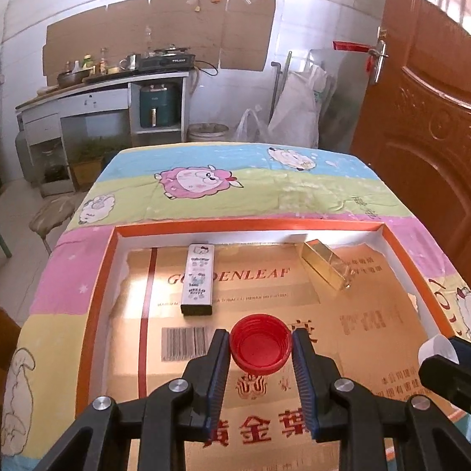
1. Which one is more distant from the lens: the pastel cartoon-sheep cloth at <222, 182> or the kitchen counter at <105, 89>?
the kitchen counter
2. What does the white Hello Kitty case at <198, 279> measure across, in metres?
~0.025 meters
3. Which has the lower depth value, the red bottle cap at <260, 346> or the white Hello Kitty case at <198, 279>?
the red bottle cap
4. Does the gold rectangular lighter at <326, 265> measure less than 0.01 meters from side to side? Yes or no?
no
